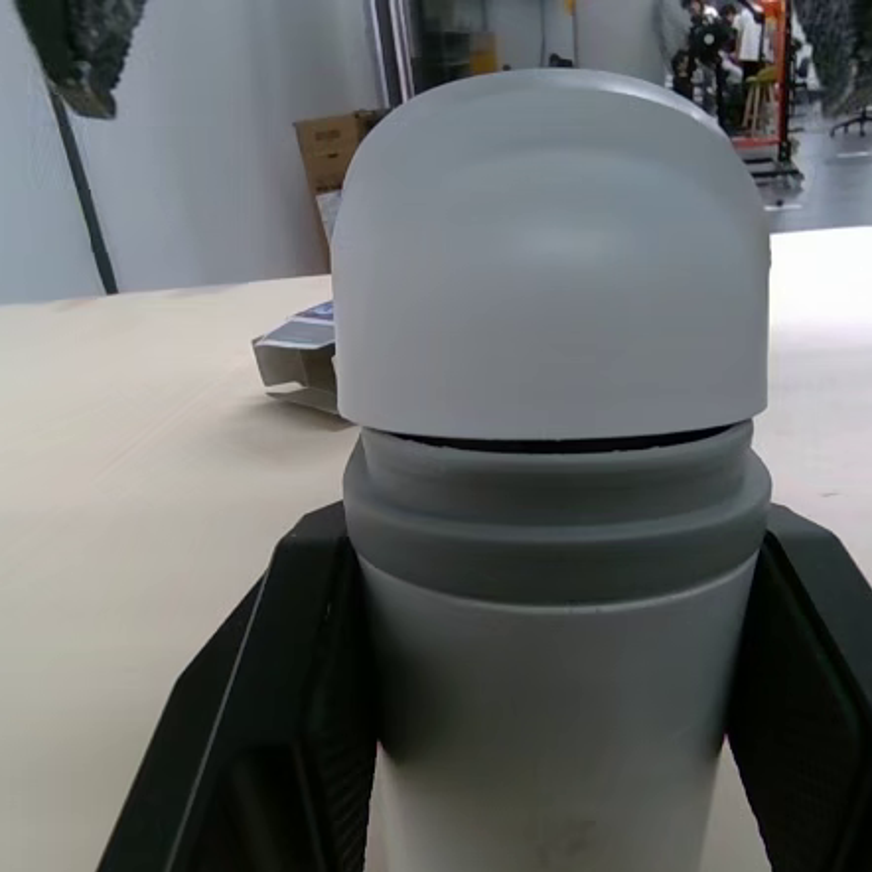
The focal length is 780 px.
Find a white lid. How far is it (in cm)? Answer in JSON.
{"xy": [551, 235], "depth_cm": 6.2}
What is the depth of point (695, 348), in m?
0.063
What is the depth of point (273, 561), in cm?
7.4
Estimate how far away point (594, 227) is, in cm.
6.2
